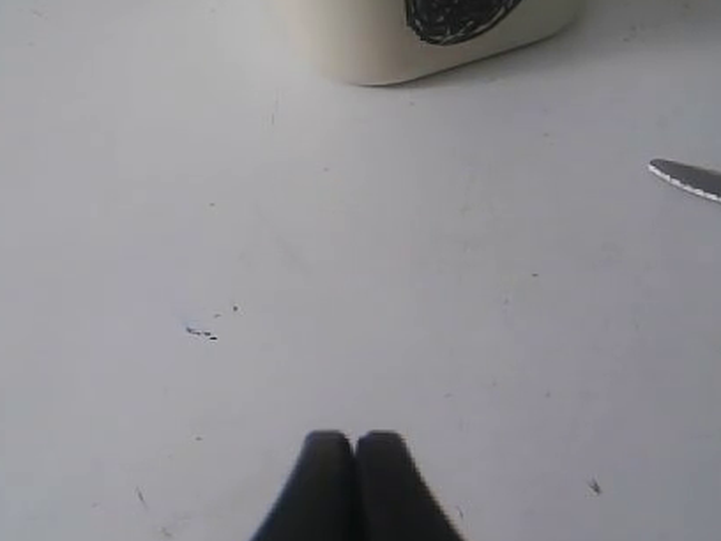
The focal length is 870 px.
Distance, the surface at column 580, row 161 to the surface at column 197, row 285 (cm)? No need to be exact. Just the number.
17
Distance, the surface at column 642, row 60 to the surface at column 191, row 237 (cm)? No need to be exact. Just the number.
23
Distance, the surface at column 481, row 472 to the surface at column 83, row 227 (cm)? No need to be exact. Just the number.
20
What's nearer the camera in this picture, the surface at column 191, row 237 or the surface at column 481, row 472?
surface at column 481, row 472
